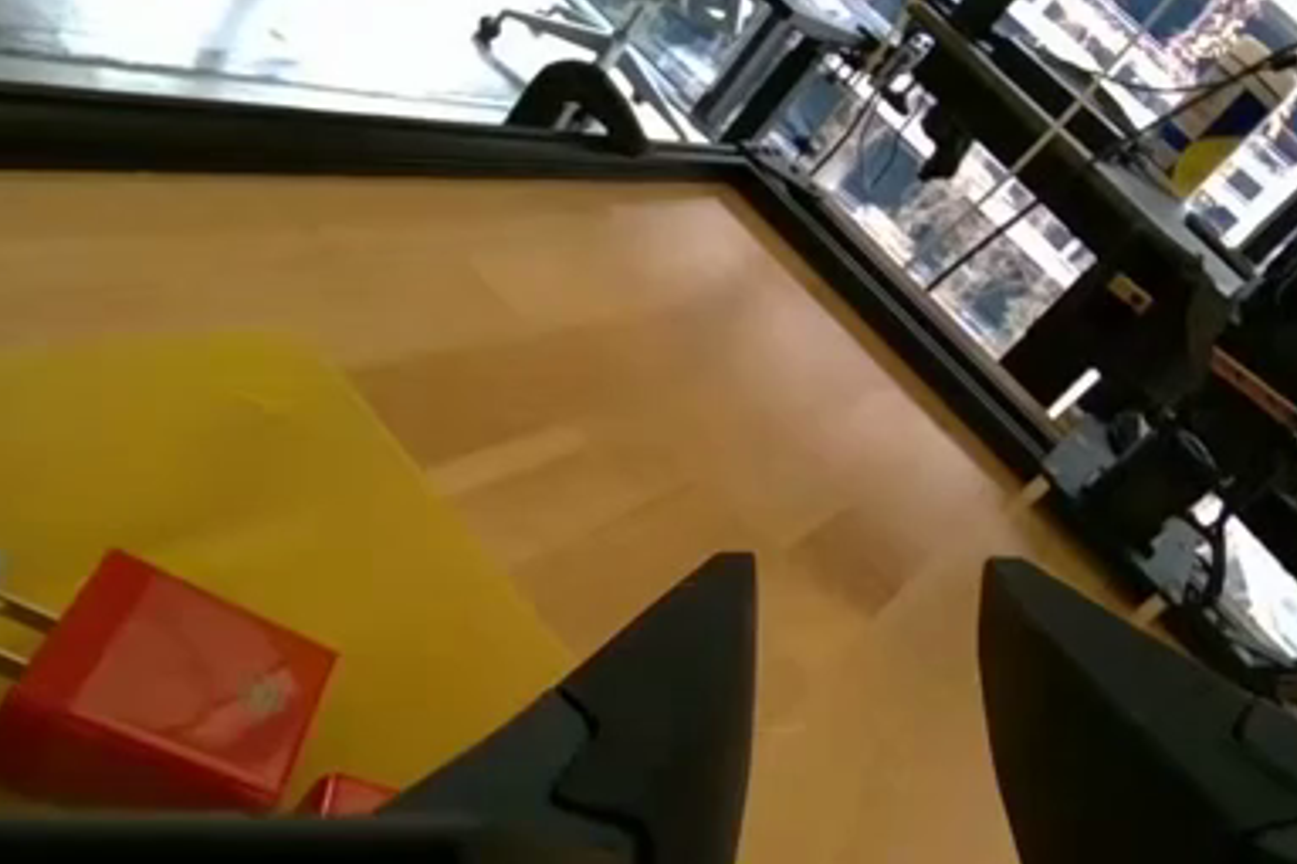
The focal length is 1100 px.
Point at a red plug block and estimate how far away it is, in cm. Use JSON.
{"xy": [160, 703], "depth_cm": 22.4}
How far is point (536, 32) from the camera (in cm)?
333.4
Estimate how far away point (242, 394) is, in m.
0.281
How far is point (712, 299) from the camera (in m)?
0.631
